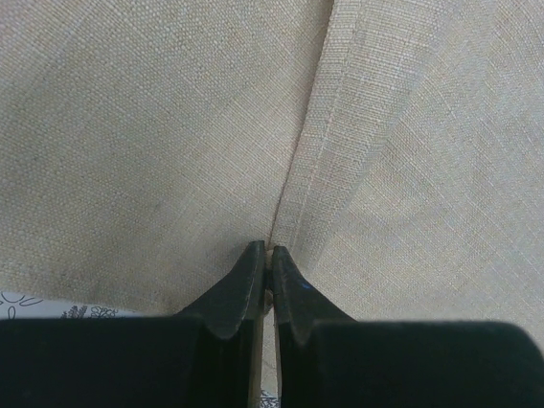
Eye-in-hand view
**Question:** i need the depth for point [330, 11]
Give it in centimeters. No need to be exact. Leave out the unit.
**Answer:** 13

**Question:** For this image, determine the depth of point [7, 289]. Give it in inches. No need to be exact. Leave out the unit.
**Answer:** 5

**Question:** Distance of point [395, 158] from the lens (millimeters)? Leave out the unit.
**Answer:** 155

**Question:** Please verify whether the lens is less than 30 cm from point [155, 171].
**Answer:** yes

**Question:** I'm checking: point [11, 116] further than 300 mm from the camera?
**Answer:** no

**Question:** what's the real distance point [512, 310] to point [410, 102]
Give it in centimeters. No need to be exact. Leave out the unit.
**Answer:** 13

